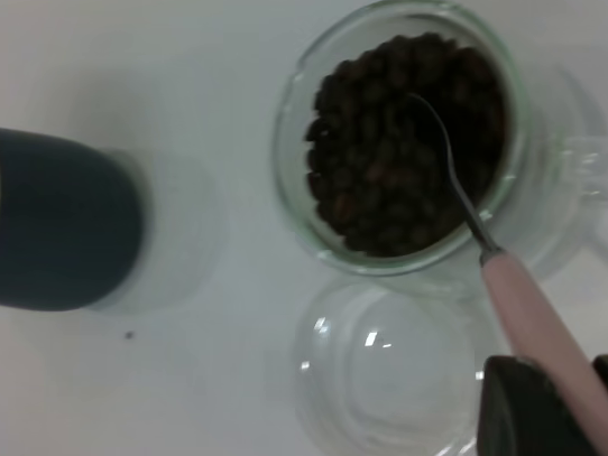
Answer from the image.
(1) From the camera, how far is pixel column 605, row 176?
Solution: roughly 25.1cm
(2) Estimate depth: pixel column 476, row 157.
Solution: roughly 20.9cm
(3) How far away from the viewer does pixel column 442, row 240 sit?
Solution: roughly 20.6cm
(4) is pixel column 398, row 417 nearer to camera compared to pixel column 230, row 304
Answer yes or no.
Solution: yes
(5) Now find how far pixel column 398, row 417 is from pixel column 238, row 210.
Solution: roughly 12.6cm
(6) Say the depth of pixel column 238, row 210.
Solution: roughly 34.0cm
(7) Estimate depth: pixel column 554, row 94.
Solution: roughly 26.5cm
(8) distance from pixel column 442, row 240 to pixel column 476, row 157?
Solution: roughly 2.7cm
